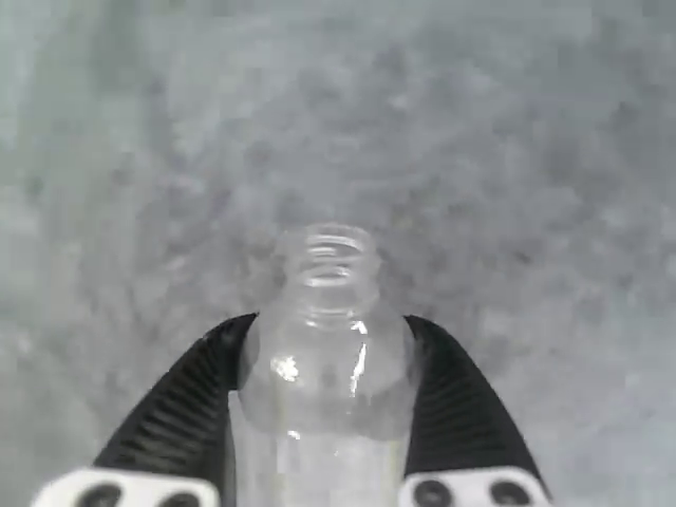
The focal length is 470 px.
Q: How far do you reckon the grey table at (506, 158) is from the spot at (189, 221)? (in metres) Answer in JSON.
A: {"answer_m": 0.078}
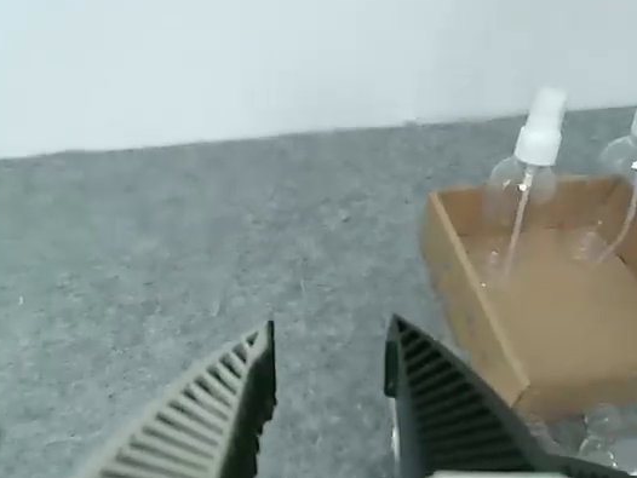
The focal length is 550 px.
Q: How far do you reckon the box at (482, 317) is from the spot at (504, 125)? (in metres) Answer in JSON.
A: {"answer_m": 0.283}
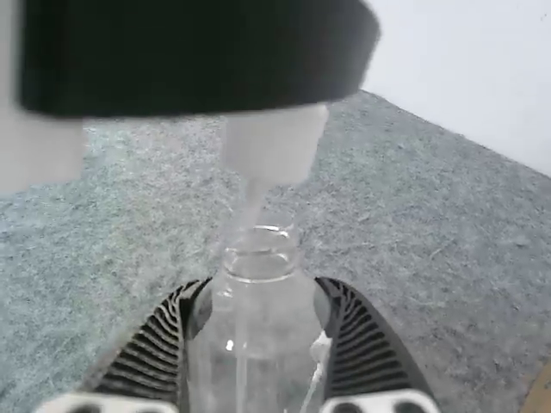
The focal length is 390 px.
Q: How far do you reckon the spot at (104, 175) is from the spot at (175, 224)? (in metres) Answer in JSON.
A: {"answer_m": 0.082}
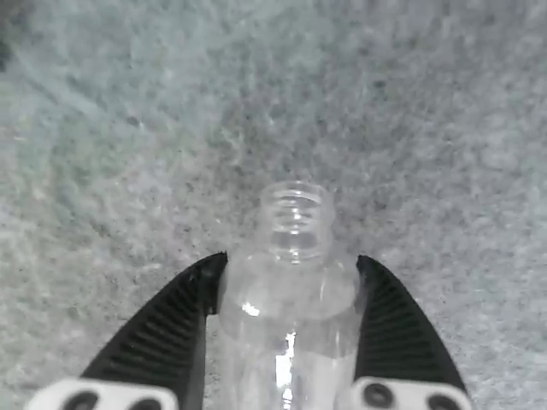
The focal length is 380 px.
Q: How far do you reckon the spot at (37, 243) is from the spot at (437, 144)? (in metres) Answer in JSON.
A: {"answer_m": 0.142}
